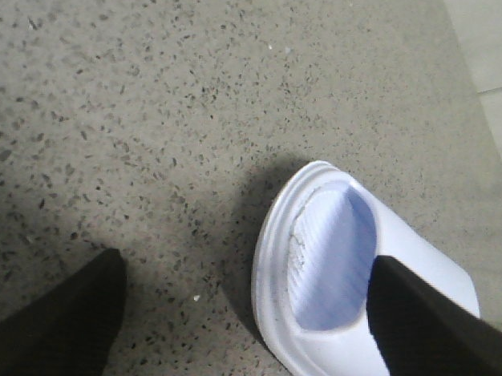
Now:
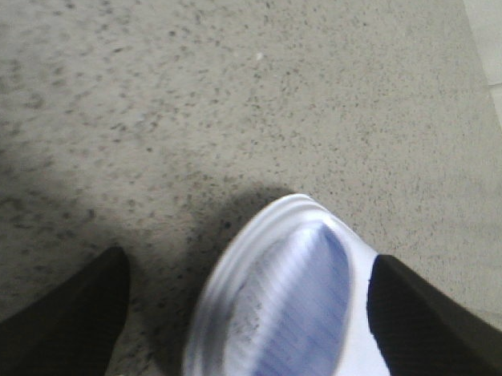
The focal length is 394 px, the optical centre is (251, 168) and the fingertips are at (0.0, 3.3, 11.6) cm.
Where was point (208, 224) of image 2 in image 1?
[254, 184]
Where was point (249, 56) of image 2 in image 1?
[280, 49]
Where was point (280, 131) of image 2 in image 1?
[306, 113]
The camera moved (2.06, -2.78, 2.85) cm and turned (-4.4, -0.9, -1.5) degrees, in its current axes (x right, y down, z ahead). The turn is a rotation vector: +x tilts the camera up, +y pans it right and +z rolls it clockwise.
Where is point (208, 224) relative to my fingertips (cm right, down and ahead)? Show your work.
Same point in image 1: (254, 184)
Lens distortion: small
With the camera's turn undone = (254, 184) rotated by (4.4, 0.9, 1.5) degrees = (260, 154)
Parallax in y = 154 − 224 = -70 px
Pixels from centre = 154 − 168 = -14 px
Depth = (focal length × move down − pixels from centre × move ahead) / parallax = (394 × (-2.78) − (-14) × 2.85) / (-70) = (-1095.32 − (-39.9)) / (-70) = -1055.42 / (-70) = 15.1 cm
Right of the camera = (x − centre x) × depth / focal length = (208 − 251) × 15.1 / 394 = -1.6 cm
Down from the camera = (y − centre y) × depth / focal length = (224 − 168) × 15.1 / 394 = 2.1 cm
From the fingertips = (right, down, depth) − fingertips = (-1.6, 2.1, 15.1) − (0.0, 3.3, 11.6) = (-1.6, -1.2, 3.5) cm
Between the fingers? no
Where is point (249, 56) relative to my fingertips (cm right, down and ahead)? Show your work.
Same point in image 1: (280, 49)
Lens distortion: small
With the camera's turn undone = (280, 49) rotated by (4.4, 0.9, 1.5) degrees = (291, 16)
Parallax in x = 291 − 249 = 42 px
Pixels from centre = 291 − 251 = 40 px
Depth = (focal length × move right − pixels from centre × move ahead) / parallax = (394 × 2.06 − 40 × 2.85) / 42 = (811.64 − 114) / 42 = 697.64 / 42 = 16.6 cm
Right of the camera = (x − centre x) × depth / focal length = (249 − 251) × 16.6 / 394 = -0.1 cm
Down from the camera = (y − centre y) × depth / focal length = (56 − 168) × 16.6 / 394 = -4.7 cm
From the fingertips = (right, down, depth) − fingertips = (-0.1, -4.7, 16.6) − (0.0, 3.3, 11.6) = (-0.1, -8.0, 5.0) cm
Between the fingers? no
